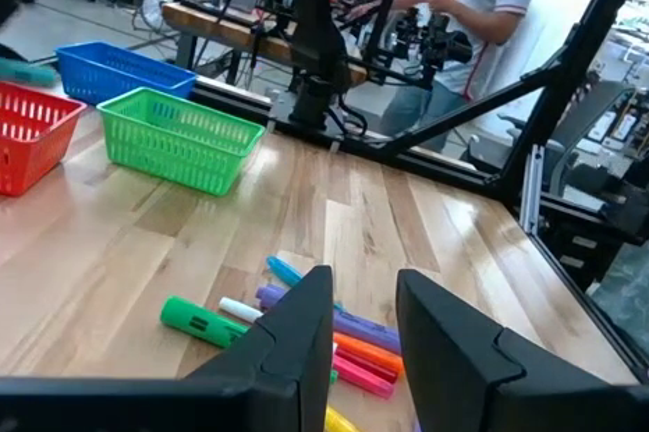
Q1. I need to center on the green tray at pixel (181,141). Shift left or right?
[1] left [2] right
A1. [1] left

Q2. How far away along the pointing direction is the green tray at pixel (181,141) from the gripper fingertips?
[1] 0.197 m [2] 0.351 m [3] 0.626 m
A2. [2] 0.351 m

